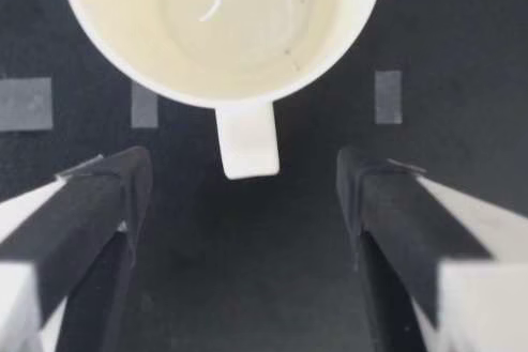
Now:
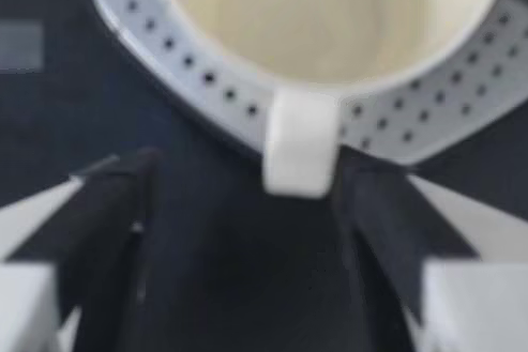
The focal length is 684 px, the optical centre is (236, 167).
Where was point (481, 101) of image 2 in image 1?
out of view
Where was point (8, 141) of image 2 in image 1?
out of view
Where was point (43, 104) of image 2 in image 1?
out of view
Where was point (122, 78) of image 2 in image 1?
out of view
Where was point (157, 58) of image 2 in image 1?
out of view
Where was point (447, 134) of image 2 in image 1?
out of view
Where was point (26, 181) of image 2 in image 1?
out of view
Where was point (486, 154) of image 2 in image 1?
out of view
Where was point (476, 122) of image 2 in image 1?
out of view
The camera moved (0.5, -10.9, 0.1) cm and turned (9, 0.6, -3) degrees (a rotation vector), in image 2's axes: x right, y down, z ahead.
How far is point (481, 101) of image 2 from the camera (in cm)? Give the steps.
Match in image 1: out of view, so can't triangulate
Estimated depth ~ 22.6 cm
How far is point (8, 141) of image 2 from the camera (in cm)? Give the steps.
Match in image 1: out of view, so can't triangulate
Estimated depth ~ 26.2 cm
